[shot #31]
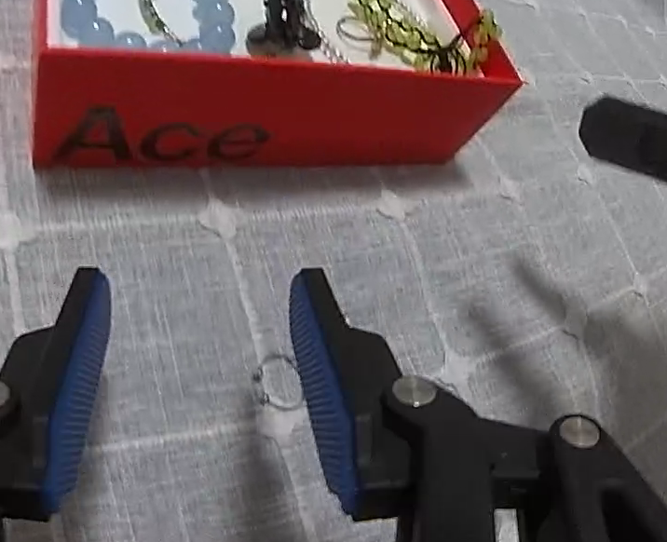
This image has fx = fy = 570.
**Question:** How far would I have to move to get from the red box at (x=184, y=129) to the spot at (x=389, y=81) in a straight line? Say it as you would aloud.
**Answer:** Seven centimetres

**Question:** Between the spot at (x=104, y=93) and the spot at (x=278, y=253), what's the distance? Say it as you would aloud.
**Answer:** Eight centimetres

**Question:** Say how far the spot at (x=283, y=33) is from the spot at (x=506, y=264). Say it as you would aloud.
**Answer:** Fourteen centimetres

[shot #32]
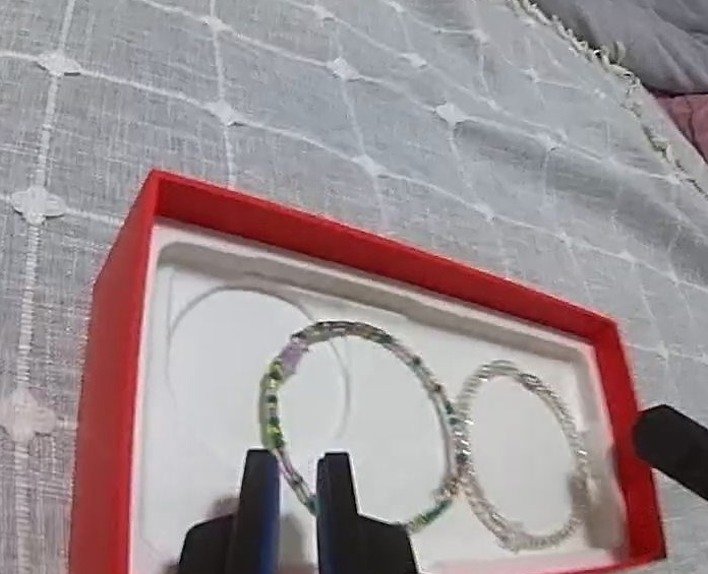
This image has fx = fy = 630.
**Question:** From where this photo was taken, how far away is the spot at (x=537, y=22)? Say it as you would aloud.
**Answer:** Sixty-one centimetres

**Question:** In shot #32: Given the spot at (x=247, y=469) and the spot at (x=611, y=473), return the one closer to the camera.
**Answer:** The spot at (x=247, y=469)

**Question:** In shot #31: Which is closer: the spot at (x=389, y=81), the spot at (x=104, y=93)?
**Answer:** The spot at (x=104, y=93)

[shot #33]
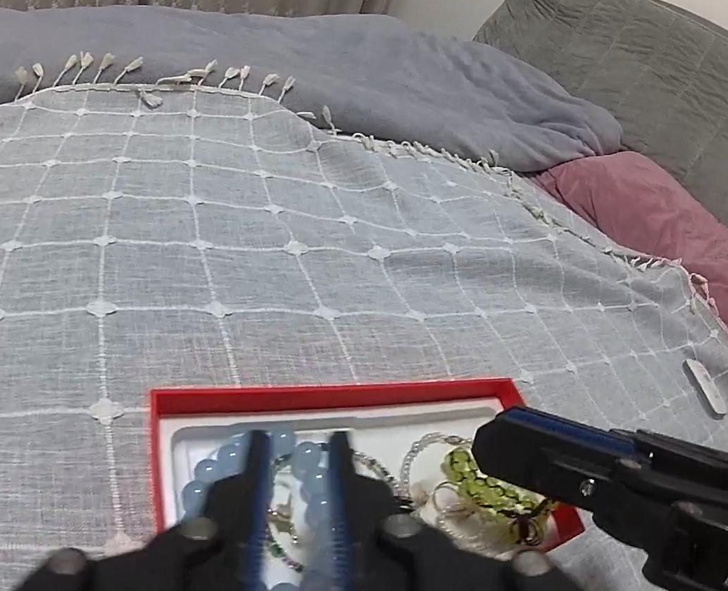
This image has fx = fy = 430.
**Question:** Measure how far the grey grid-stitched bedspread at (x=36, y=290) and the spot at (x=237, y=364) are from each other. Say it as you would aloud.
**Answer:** Fourteen centimetres

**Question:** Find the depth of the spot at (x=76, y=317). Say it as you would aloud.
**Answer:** Twenty-one centimetres

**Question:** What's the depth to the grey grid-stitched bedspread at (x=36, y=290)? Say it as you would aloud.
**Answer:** Twenty-one centimetres

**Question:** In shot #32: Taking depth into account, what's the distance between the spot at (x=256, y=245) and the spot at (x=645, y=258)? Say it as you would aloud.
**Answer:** Thirty-five centimetres

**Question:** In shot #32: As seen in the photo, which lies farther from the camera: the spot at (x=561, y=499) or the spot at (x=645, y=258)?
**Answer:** The spot at (x=645, y=258)

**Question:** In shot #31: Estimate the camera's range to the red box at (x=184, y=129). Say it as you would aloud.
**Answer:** Seventeen centimetres

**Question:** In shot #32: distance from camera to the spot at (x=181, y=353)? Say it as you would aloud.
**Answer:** Fourteen centimetres

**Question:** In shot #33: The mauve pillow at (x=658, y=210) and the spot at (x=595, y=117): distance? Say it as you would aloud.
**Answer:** Thirty-one centimetres

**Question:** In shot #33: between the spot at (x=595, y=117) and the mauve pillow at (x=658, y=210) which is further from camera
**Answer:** The spot at (x=595, y=117)

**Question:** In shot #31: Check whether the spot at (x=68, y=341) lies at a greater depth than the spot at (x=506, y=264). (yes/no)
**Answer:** No

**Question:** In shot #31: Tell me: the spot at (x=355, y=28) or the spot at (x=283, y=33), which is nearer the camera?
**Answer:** The spot at (x=283, y=33)

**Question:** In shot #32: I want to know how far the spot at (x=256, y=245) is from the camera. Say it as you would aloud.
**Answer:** Sixteen centimetres

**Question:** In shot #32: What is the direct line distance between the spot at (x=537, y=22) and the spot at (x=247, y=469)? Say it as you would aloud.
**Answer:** Sixty-three centimetres

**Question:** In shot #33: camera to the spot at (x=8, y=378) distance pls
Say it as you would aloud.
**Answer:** Sixteen centimetres

